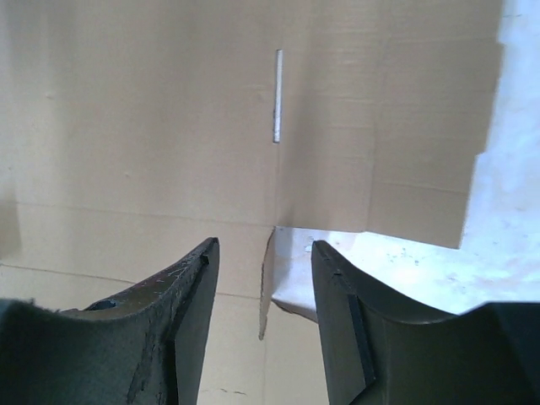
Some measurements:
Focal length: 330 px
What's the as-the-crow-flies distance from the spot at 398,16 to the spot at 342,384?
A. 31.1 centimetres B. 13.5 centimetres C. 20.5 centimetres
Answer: C.
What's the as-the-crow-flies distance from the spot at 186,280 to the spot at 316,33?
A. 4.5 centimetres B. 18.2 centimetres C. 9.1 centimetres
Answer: B.
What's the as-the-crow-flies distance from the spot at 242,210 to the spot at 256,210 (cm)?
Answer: 1.1 centimetres
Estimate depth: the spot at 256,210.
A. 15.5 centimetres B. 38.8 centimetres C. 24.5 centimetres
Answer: C.
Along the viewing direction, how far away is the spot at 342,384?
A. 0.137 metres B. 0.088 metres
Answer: B.
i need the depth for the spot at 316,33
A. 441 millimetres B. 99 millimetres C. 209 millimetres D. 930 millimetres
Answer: C.
